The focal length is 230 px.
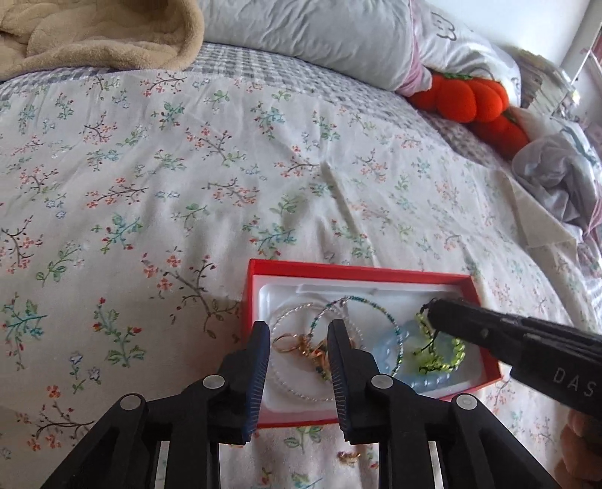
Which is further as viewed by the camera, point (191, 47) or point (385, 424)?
point (191, 47)

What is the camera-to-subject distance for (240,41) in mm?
481

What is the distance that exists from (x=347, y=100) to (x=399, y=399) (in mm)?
474

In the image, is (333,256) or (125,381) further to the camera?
(333,256)

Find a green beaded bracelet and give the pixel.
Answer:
(440,353)

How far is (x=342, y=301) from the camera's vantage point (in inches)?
7.01

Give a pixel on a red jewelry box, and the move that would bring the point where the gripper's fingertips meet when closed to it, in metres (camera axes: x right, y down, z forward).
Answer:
(359,269), offset (0.038, -0.024, 0.044)

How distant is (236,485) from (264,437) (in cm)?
3.9

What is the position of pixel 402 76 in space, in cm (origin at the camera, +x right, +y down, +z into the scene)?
(25.3, -44.2, 55.3)

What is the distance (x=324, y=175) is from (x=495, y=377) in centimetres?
29.3

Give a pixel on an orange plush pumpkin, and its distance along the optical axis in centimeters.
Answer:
(470, 97), 58.2 centimeters

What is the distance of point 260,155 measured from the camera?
0.327m

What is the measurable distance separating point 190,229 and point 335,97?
0.349 meters

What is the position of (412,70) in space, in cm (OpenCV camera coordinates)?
(28.3, -46.7, 54.8)

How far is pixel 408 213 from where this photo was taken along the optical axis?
0.339m

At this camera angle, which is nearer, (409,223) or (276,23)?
(409,223)

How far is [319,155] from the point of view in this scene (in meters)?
0.357

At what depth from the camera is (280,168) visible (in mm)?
328

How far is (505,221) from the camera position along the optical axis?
446mm

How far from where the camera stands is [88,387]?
11.8cm
